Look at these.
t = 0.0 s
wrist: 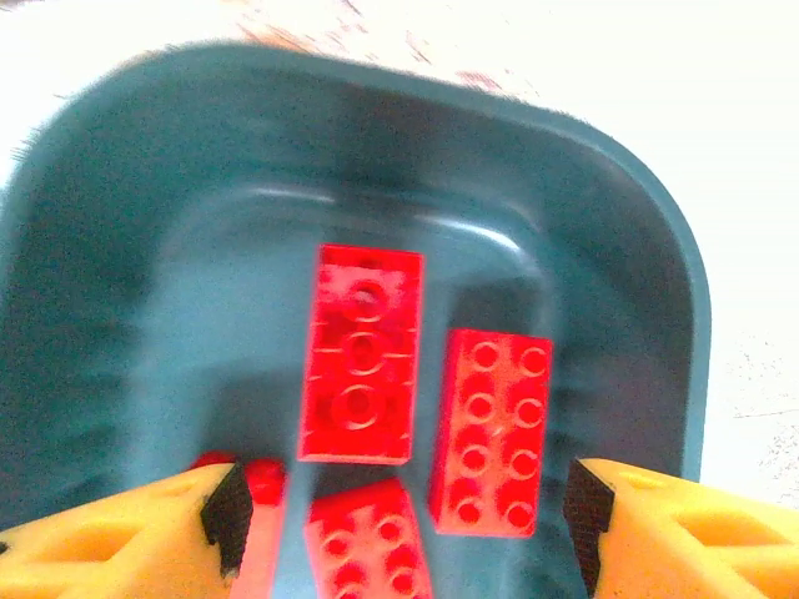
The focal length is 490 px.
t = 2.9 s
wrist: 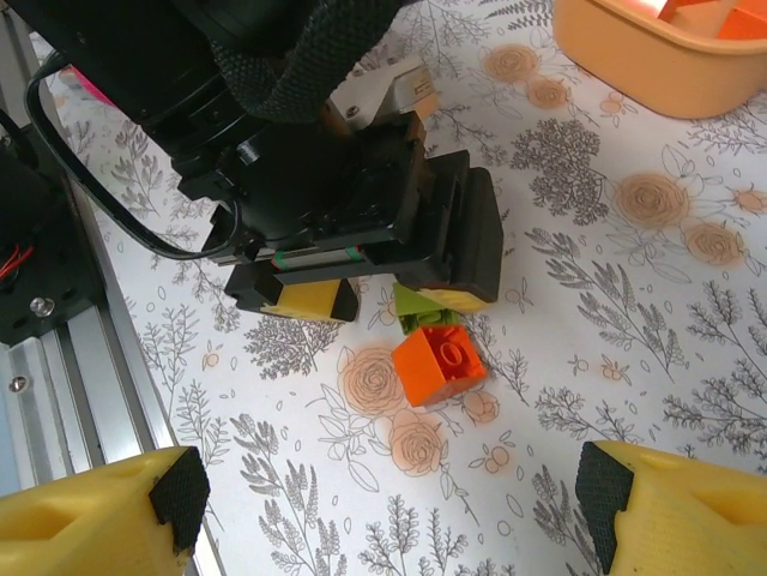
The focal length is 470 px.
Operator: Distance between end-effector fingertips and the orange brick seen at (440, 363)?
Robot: roughly 5.5 inches
